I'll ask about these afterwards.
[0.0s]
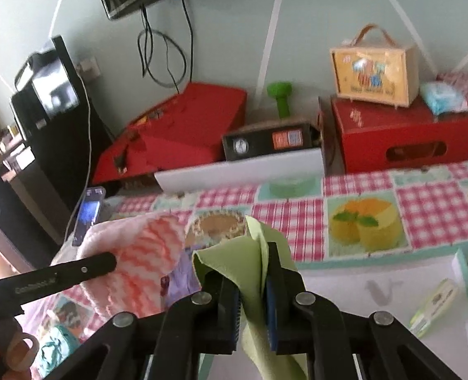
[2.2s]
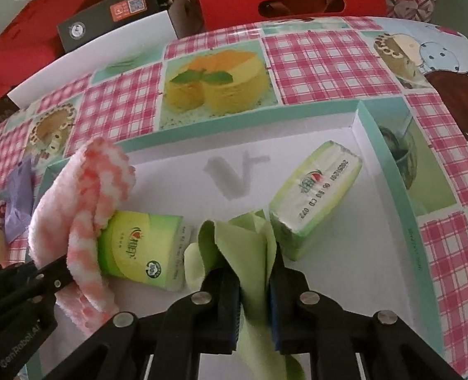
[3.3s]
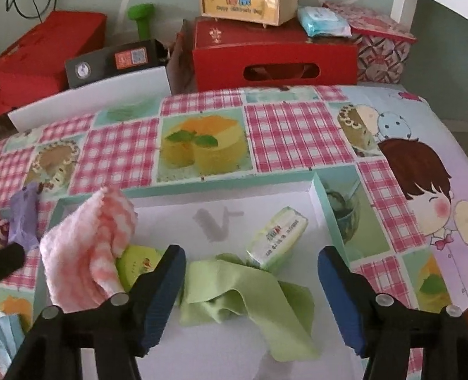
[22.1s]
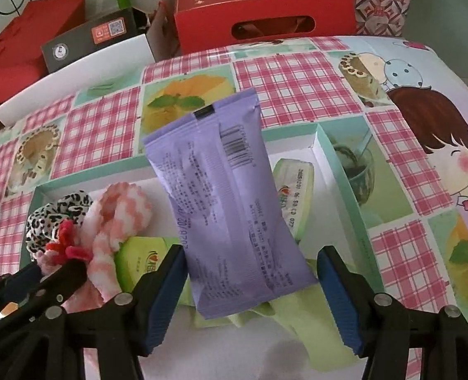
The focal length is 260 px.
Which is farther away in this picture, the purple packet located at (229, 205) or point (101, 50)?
point (101, 50)

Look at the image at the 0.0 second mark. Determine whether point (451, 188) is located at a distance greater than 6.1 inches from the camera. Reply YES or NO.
YES

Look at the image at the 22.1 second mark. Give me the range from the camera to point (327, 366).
5.0 inches

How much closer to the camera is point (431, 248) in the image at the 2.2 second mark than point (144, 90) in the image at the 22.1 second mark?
6.3 inches

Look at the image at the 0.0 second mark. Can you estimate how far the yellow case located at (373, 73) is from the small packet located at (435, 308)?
20.1 inches

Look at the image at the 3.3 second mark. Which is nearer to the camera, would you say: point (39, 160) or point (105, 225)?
point (105, 225)

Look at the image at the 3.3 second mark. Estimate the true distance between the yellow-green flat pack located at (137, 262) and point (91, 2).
27.6 inches

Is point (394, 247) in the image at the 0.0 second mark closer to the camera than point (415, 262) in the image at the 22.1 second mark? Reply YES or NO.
NO

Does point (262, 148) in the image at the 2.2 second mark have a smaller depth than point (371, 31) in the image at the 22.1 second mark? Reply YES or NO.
YES

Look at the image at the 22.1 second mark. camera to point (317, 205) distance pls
7.5 inches

